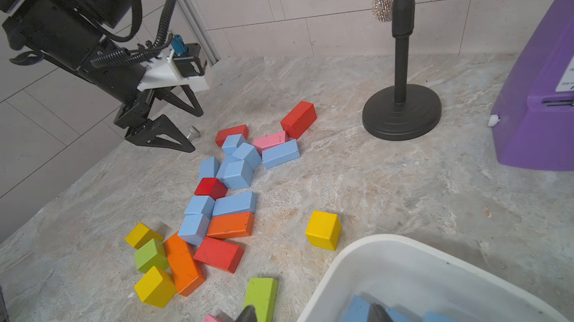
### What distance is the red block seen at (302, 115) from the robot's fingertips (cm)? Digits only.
34.3

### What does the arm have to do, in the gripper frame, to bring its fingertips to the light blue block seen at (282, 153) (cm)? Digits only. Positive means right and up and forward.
(-5.2, -3.6, 29.1)

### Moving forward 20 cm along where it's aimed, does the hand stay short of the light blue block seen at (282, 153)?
Yes.

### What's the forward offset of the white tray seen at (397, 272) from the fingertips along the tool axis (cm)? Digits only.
9.8

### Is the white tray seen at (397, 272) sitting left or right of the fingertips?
right

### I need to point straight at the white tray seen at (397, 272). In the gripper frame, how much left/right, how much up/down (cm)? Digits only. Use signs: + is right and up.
(8.0, -7.8)

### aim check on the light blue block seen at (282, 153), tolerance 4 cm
No.

